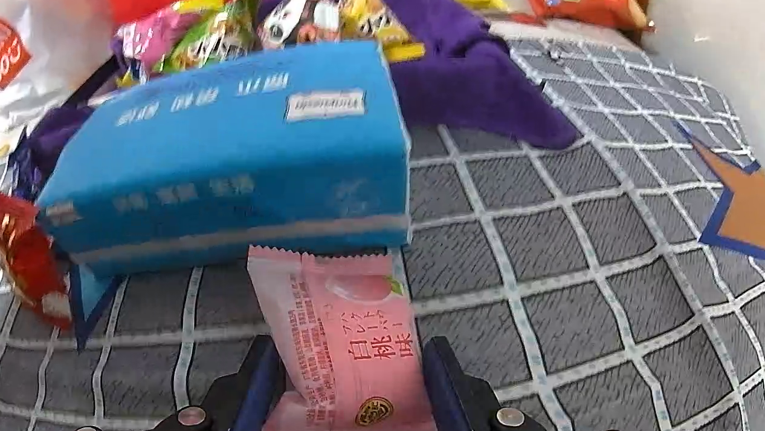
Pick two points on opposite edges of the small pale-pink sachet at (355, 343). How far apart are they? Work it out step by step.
Physical size ~ 4.1 cm
Edges: (278, 350), (416, 338)
Apparent size = sqrt((416 - 278)**2 + (350 - 338)**2) = 139 px
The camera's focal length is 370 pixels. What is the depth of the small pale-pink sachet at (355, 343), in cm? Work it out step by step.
Depth = focal length * physical size / apparent size = 370 * 4.1 / 139 = 10.9 cm
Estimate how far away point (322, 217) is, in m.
0.129
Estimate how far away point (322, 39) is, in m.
0.178
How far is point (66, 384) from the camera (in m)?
0.122
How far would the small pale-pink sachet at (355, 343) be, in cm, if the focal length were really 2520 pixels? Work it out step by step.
Depth = focal length * physical size / apparent size = 2520 * 4.1 / 139 = 74.3 cm
